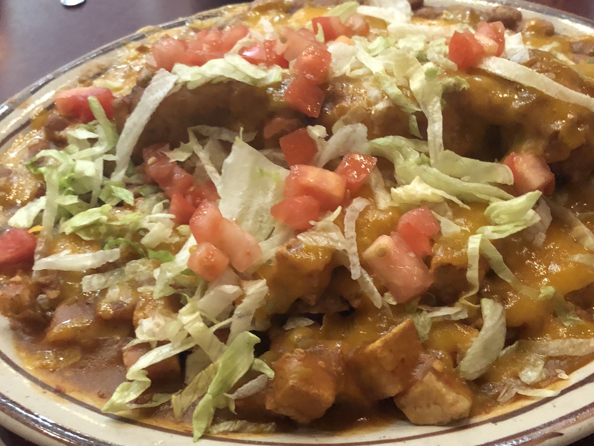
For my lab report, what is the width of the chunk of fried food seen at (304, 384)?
2.1 centimeters.
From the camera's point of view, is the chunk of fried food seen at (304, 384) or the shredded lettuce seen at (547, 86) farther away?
The shredded lettuce.
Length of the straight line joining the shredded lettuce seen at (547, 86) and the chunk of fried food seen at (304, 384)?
13.5 centimeters.
